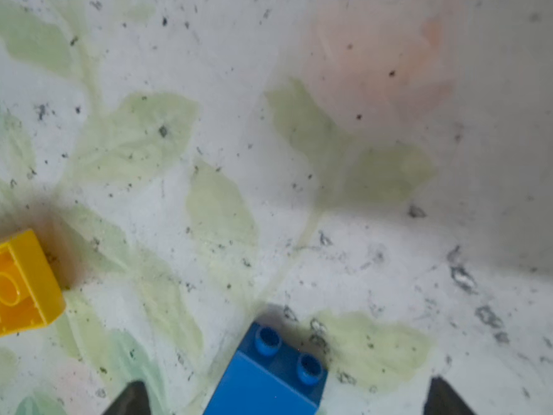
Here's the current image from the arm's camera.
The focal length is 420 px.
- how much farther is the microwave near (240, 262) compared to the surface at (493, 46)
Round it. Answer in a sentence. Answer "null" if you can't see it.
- null
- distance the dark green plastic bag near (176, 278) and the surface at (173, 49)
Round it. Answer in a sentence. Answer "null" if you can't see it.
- null
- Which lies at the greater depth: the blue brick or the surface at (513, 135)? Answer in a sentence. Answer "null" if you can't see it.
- Seen from the camera, of the blue brick and the surface at (513, 135) the further one is the blue brick.
